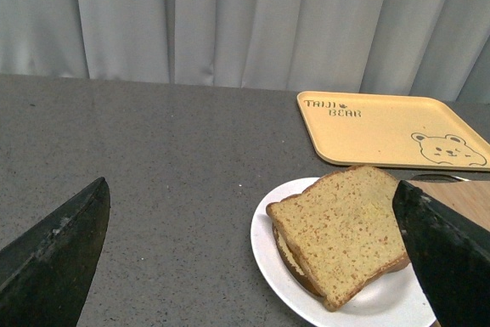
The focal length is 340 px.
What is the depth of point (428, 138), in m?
0.615
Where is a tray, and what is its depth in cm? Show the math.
Position in the image: (385, 131)
Edge pixels: (307, 127), (480, 136)
Span in pixels = √((480 - 307)² + (136 - 127)²) = 173 px
Actual span ≈ 32.0 cm
Depth = focal length · actual span / span in pixels = 340 · 32.0 / 173 = 62.9 cm
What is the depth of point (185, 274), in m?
0.358
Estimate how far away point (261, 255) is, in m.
0.353
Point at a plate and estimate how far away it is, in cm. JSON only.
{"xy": [372, 312], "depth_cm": 32.0}
